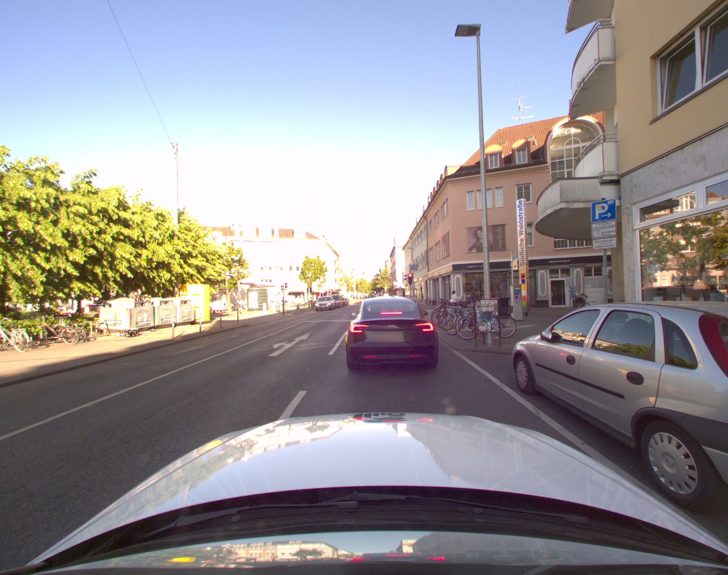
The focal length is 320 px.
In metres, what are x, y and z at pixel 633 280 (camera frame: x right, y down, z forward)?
(6.99, -0.18, 8.01)

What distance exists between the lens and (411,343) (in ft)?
18.5

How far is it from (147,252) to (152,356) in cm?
853

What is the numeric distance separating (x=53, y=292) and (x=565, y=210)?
17.9 meters

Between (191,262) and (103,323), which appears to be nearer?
(103,323)

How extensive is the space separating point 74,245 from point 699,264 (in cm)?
2052

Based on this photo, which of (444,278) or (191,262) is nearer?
(191,262)

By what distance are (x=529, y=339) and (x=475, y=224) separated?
23741 mm

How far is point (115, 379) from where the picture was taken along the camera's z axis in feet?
22.0

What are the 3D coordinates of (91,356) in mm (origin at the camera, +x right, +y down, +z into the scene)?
(-8059, 2029, 9749)

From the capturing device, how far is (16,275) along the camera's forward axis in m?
11.2

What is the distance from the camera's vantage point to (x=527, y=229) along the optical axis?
16779 millimetres

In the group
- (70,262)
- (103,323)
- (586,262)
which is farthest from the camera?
(586,262)

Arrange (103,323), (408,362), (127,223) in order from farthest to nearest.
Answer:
(127,223) → (103,323) → (408,362)

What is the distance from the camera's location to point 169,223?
18722 millimetres

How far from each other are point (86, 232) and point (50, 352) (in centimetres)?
460

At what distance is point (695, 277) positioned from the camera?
6.90 m

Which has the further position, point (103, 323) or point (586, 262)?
point (586, 262)

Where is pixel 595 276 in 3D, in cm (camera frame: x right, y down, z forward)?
(1728, -80, 2315)

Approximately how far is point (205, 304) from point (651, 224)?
69.8 feet

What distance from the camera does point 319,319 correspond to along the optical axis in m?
20.9

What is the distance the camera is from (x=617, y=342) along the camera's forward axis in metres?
2.93

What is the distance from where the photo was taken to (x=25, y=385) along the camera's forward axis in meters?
6.80
